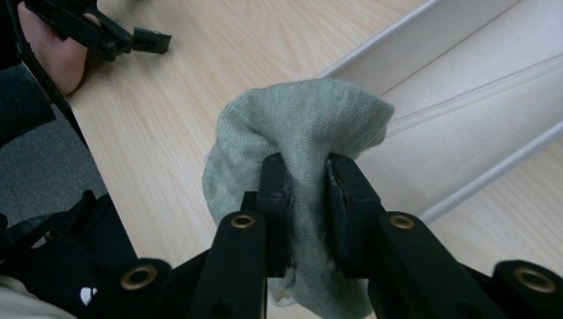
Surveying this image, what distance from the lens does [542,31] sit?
0.833 ft

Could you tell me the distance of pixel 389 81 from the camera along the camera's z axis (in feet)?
0.822

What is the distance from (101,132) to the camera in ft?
1.062

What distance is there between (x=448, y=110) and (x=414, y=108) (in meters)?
0.028

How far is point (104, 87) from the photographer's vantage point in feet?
1.115

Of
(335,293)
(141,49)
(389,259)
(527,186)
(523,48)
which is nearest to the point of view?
(389,259)

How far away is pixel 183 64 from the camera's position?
1.080 ft

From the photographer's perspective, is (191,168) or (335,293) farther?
(191,168)

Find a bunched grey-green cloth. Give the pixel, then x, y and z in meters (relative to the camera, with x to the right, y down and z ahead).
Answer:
(299, 125), at (0.006, -0.011, 0.093)

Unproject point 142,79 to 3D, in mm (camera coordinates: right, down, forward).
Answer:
(-160, -94, 333)

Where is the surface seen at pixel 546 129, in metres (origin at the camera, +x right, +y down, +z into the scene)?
(0.219, -0.025, 0.236)

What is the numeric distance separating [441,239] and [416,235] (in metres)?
0.201

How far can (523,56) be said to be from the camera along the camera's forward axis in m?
0.252

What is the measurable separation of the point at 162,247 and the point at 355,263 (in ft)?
0.799

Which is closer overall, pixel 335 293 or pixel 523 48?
pixel 335 293

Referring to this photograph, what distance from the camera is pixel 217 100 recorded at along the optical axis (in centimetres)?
30.8

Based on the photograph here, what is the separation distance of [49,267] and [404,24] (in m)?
0.460

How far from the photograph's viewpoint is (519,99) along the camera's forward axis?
9.64 inches
